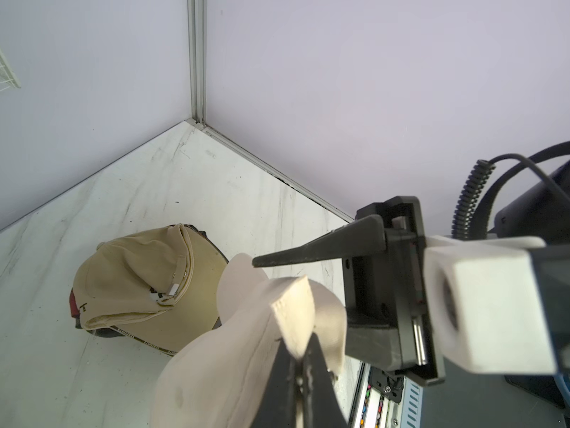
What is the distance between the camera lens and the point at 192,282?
1.452 feet

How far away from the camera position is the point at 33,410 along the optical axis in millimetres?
361

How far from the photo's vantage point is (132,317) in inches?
14.17

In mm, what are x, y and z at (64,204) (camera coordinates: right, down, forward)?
(-451, -18, 526)

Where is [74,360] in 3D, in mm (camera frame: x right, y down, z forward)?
(-325, 213, 400)

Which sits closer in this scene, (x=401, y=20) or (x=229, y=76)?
(x=401, y=20)

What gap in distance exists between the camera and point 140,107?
61.8 cm

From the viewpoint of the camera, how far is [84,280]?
14.98 inches

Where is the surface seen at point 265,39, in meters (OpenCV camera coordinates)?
(-0.045, -0.387, 0.570)

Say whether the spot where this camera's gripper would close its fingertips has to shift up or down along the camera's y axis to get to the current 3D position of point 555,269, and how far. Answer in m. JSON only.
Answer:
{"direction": "up", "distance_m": 0.036}

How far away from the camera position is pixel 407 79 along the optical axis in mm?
480

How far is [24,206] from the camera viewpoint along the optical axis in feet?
1.664

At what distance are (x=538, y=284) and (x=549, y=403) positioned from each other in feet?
2.857

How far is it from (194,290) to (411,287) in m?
0.392

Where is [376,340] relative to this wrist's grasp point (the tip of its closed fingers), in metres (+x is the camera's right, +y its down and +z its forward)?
(0.044, 0.016, 0.035)

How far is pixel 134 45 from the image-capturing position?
20.61 inches

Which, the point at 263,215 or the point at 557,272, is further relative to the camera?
the point at 263,215

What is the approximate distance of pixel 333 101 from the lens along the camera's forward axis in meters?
0.582

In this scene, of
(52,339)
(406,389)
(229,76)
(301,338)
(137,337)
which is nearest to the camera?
(301,338)

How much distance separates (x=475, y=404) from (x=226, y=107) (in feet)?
3.137

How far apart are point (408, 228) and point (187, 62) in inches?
29.25

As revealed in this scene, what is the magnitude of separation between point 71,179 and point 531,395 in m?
1.178

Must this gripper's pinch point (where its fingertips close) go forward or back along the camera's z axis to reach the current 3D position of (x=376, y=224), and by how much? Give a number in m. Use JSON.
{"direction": "forward", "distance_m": 0.043}

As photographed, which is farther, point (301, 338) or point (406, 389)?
point (406, 389)

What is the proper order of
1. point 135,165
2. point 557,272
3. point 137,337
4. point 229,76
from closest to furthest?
point 557,272 → point 137,337 → point 135,165 → point 229,76

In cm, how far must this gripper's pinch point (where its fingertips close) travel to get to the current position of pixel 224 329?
3.8

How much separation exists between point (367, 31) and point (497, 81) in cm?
26.1
